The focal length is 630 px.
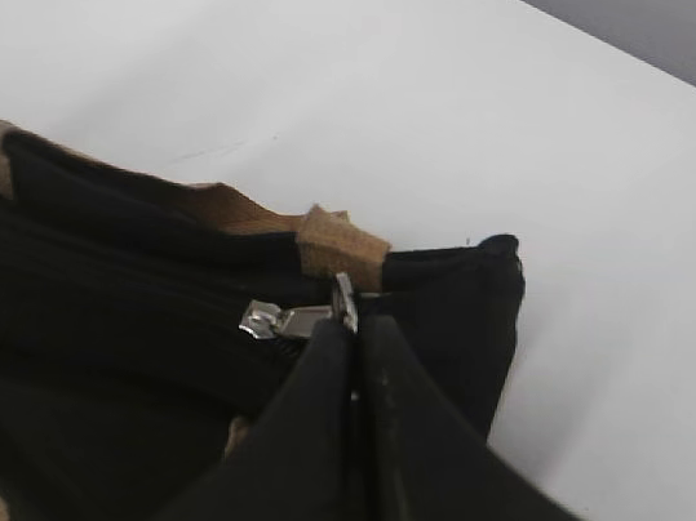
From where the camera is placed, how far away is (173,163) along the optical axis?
14.67 inches

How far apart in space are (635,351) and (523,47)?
0.609ft

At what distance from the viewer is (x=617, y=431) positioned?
0.959 ft

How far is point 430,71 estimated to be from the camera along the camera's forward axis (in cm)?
37.2

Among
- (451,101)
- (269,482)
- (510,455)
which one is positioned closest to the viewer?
(269,482)

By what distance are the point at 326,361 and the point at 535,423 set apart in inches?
9.00

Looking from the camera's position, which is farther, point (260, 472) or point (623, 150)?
point (623, 150)

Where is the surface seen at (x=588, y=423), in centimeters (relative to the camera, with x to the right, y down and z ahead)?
(11.1, 7.6, 29.5)

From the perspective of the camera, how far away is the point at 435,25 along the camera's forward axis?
1.258 feet

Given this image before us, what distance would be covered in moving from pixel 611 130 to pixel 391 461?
317 millimetres

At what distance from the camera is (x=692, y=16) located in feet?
1.148

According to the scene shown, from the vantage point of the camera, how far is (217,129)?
1.237 ft

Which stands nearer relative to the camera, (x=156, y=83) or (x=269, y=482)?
(x=269, y=482)

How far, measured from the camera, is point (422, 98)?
0.366m

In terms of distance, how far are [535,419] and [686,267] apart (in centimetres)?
10.7

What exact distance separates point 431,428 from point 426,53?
33.2 cm

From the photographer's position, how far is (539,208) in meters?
0.334

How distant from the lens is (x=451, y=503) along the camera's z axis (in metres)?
0.066

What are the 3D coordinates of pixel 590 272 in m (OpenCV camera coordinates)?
(0.123, 0.006, 0.319)

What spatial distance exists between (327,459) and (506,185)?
11.32 inches

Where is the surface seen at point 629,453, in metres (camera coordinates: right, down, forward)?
(0.127, 0.087, 0.289)

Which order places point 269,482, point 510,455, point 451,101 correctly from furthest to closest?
point 451,101 → point 510,455 → point 269,482

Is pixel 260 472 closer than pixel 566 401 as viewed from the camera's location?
Yes
